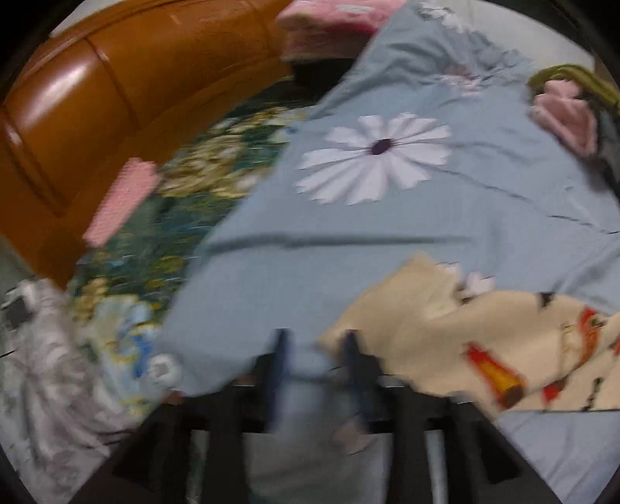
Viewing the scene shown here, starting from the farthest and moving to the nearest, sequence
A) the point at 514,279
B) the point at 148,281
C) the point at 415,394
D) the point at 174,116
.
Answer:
the point at 174,116 → the point at 148,281 → the point at 514,279 → the point at 415,394

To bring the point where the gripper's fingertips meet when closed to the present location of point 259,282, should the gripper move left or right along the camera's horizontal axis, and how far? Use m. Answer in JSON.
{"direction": "left", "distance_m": 0.055}

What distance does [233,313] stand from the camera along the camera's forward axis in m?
0.215

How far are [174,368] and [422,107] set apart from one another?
592mm

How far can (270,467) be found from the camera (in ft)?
0.419

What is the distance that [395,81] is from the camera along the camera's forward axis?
12.86 inches

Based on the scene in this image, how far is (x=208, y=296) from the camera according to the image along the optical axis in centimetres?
23.9

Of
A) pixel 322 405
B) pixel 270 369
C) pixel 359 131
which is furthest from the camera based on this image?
pixel 359 131

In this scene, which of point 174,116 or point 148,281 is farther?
point 174,116

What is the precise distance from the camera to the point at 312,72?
0.475 metres

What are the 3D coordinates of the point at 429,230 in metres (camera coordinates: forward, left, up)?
(0.231, -0.123, 0.045)

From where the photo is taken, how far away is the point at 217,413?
62 mm

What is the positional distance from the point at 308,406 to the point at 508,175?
15.80 inches

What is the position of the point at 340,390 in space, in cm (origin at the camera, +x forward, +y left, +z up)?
(15.4, -1.8, -8.3)

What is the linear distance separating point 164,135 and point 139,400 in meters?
0.614

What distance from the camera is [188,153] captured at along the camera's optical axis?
1.761ft

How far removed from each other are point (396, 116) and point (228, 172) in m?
0.362

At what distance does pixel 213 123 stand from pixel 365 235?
0.661 metres

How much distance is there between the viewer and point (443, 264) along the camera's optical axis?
0.201 m

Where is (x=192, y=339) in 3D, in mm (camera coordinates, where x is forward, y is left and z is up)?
(203, 118, -64)

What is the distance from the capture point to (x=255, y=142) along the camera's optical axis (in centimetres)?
50.8

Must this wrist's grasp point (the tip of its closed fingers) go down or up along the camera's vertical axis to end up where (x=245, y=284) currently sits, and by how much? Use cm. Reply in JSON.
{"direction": "up", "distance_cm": 2.4}

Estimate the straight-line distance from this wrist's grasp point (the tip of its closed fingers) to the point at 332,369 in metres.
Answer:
0.051

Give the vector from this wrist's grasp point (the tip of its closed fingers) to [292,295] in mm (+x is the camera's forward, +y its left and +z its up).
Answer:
(83, 19, 15)

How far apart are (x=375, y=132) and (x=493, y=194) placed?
0.749 ft

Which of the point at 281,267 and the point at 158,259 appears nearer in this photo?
the point at 281,267

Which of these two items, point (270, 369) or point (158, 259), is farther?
point (158, 259)
